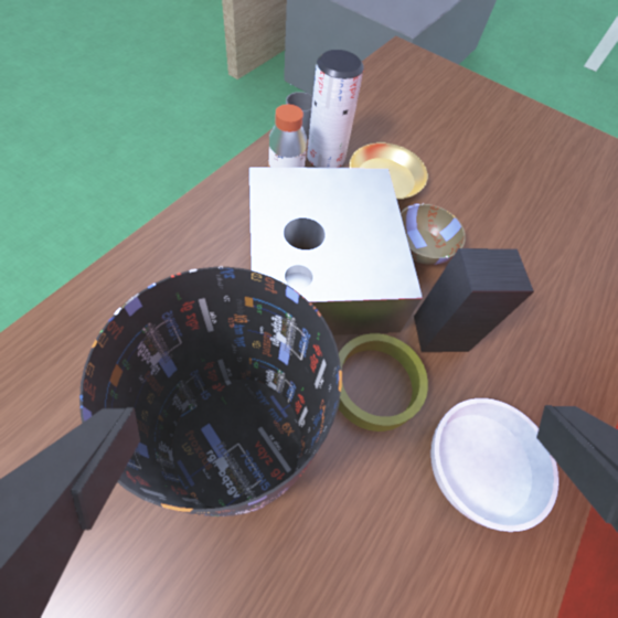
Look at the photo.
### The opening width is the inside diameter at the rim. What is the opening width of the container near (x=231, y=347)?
13.0 centimetres

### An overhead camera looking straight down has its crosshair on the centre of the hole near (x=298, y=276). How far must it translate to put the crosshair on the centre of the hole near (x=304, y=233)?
5.2 centimetres

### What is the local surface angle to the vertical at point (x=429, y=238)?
88 deg

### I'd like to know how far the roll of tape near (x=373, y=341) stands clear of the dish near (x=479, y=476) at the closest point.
2.0 centimetres

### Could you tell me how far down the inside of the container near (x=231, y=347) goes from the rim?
17.4 centimetres

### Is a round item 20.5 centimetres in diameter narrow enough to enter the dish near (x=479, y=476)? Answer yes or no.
no

